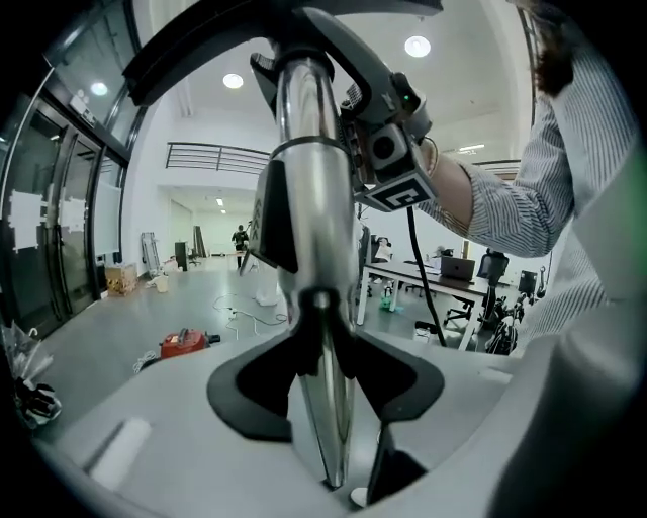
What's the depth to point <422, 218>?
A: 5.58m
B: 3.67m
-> B
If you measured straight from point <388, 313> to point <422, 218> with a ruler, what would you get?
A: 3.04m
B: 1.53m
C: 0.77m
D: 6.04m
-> A
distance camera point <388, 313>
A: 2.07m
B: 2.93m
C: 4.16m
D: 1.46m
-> A
